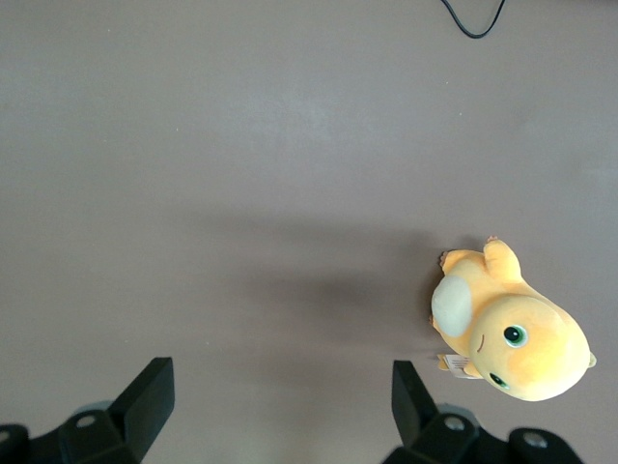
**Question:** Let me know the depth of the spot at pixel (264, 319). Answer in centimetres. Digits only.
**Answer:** 60.5

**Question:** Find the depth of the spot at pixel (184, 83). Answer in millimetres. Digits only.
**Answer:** 532

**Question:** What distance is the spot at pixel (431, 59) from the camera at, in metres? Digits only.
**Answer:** 0.532

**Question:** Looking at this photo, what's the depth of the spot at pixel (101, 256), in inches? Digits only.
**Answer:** 22.8

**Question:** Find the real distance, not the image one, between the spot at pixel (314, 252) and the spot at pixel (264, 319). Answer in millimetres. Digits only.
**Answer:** 135

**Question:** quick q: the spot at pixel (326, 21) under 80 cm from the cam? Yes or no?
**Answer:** yes

